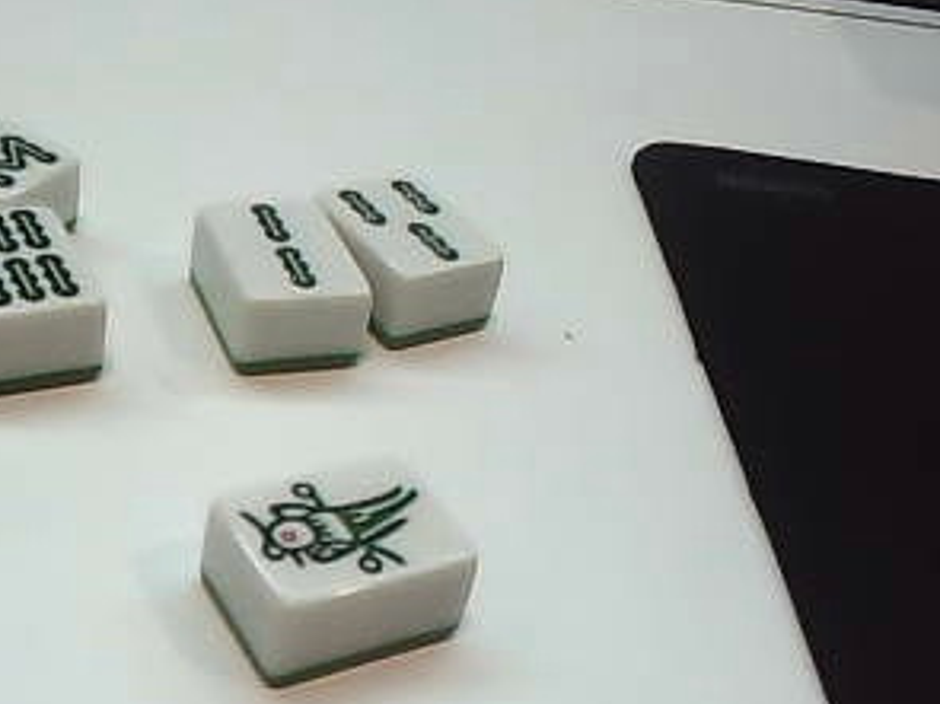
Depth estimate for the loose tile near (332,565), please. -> Approximately 26.6 cm
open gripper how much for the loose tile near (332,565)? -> Approximately 5.0 cm
